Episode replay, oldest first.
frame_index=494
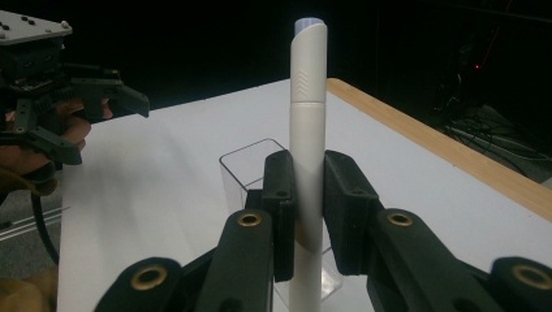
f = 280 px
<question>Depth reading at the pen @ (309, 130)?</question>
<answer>8.6 centimeters.</answer>
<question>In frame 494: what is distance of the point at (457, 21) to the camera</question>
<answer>139.9 centimeters.</answer>
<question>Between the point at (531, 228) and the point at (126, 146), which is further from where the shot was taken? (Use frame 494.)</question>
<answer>The point at (126, 146).</answer>
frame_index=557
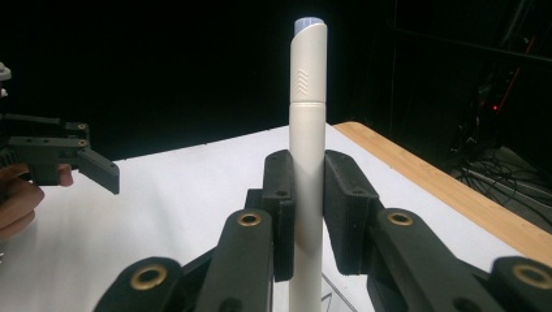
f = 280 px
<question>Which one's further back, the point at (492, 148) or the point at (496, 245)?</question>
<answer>The point at (492, 148).</answer>
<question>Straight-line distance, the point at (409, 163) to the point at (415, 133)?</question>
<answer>122.0 centimeters.</answer>
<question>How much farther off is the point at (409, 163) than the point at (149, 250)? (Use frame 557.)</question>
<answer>20.5 centimeters.</answer>
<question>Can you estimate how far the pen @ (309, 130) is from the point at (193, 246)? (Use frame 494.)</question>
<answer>26.6 centimeters.</answer>
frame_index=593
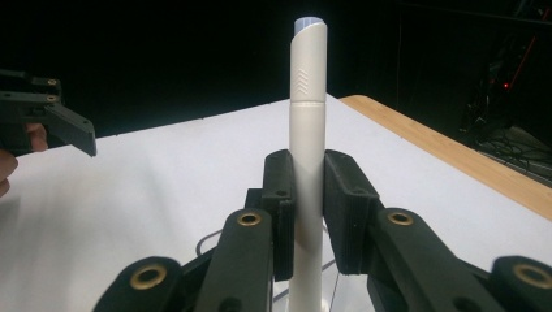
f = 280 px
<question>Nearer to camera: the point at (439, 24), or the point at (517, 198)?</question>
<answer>The point at (517, 198).</answer>
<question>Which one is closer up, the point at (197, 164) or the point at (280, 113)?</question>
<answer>The point at (197, 164).</answer>
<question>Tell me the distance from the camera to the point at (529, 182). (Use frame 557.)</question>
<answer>165.3 centimeters.</answer>
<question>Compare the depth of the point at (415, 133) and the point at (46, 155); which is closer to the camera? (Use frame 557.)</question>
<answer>The point at (46, 155).</answer>
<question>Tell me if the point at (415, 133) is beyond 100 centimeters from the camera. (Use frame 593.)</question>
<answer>No.</answer>
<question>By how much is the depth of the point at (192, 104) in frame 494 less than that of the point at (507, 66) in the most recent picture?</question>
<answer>105.4 centimeters.</answer>
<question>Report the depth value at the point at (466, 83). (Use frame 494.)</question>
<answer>181.6 centimeters.</answer>
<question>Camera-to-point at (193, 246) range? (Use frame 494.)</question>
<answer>30.8 centimeters.</answer>
